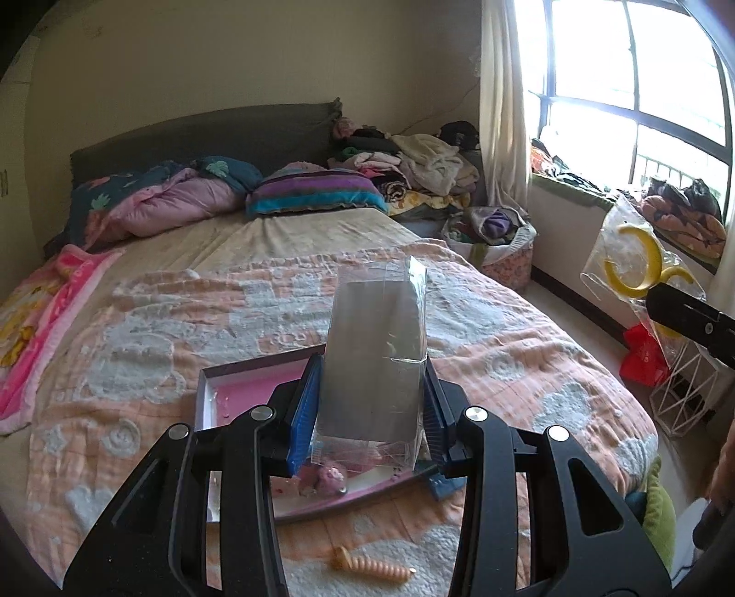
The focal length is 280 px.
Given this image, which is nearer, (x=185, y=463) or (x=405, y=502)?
(x=185, y=463)

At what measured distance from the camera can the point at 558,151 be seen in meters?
1.63

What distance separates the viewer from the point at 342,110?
188.5cm

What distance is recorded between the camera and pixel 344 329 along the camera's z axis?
4.70 inches

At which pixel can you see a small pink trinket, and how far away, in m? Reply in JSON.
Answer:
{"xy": [329, 478], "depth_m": 0.230}

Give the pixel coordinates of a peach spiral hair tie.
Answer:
[372,567]

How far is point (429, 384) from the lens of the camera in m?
0.10

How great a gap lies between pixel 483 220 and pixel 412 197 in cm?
45.4

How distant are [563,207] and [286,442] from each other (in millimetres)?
1868

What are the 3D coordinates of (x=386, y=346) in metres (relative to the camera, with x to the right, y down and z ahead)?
(0.008, 0.022, 0.113)

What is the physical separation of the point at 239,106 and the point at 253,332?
1989mm

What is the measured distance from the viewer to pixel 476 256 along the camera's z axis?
1.46 m

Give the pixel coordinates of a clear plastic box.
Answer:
(375, 354)

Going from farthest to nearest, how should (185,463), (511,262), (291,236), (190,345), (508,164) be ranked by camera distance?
(508,164) > (511,262) > (291,236) > (190,345) > (185,463)

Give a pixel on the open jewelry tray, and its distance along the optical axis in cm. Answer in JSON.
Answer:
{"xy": [239, 391], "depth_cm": 35.3}

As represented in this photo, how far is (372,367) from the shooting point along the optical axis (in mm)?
110

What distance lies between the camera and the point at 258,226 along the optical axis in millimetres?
999

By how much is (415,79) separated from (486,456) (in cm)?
269.7

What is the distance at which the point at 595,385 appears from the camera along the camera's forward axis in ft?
1.14

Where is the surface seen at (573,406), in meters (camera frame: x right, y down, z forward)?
(0.322, 0.177, 0.328)

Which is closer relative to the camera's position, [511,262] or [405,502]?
[405,502]
